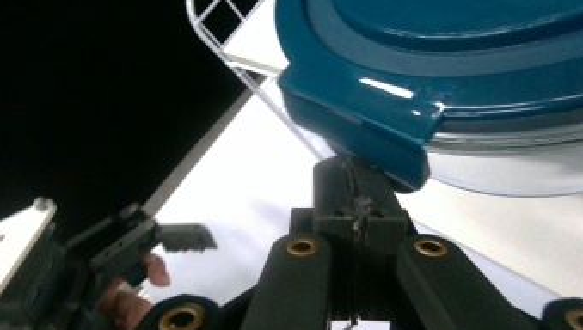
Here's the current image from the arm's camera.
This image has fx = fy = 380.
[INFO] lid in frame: True.
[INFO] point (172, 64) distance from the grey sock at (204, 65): Not in view.
